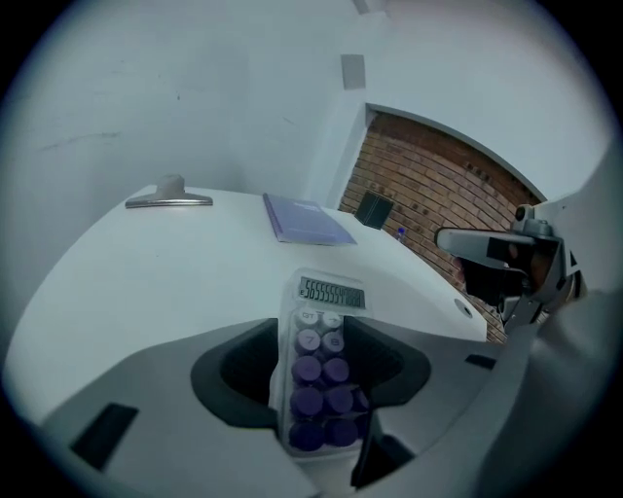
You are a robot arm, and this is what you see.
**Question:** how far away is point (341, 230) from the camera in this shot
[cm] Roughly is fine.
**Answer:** That's 38 cm.

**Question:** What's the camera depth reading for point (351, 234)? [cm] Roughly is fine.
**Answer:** It's 41 cm away.

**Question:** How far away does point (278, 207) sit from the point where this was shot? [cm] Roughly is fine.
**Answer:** Depth: 36 cm.

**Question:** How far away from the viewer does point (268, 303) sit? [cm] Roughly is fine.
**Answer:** Roughly 15 cm from the viewpoint.

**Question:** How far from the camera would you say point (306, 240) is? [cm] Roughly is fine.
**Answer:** Its depth is about 28 cm.

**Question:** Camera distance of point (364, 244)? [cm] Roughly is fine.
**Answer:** I'd say 39 cm.

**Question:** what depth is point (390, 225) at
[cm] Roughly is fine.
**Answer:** Its depth is about 105 cm.

